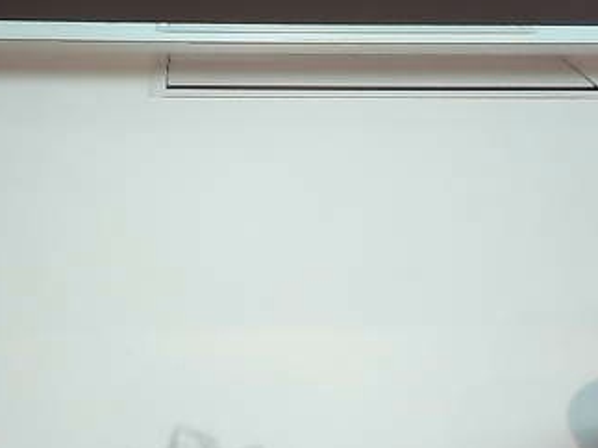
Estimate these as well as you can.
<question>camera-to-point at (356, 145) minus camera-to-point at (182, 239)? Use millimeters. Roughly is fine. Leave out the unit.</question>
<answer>131</answer>
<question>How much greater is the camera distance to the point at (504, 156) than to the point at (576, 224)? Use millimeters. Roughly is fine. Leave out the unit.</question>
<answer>84</answer>
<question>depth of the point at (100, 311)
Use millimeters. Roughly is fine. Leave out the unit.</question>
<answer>412</answer>
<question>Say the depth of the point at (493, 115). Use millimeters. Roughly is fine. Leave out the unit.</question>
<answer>678</answer>
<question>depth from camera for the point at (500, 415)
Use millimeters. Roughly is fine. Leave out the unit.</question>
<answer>367</answer>
